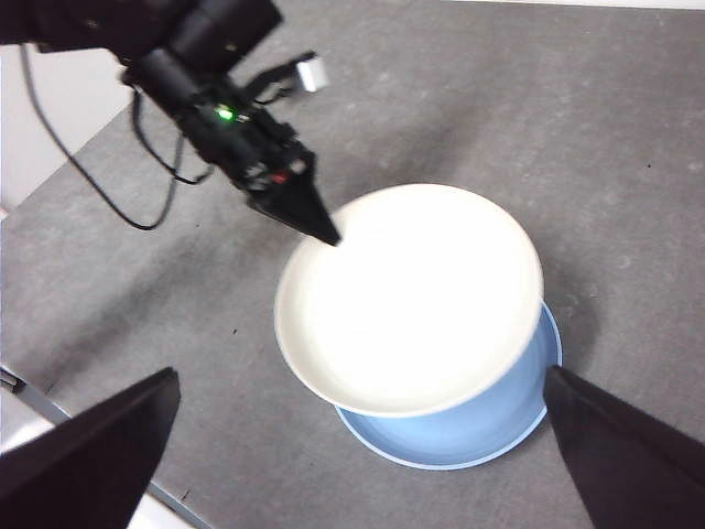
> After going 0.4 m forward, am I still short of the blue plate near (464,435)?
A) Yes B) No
B) No
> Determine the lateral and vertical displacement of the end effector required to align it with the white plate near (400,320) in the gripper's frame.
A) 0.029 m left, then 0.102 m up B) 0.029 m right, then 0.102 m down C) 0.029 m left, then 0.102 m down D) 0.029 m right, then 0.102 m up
B) 0.029 m right, then 0.102 m down
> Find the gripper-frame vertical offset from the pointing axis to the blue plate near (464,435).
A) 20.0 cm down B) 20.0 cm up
A) 20.0 cm down
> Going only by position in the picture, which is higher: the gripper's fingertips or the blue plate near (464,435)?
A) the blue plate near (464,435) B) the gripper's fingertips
B) the gripper's fingertips
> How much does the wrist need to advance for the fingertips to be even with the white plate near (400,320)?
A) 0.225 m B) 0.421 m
A) 0.225 m
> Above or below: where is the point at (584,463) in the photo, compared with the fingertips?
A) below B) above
A) below
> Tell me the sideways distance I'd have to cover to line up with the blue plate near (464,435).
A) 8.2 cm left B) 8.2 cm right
B) 8.2 cm right
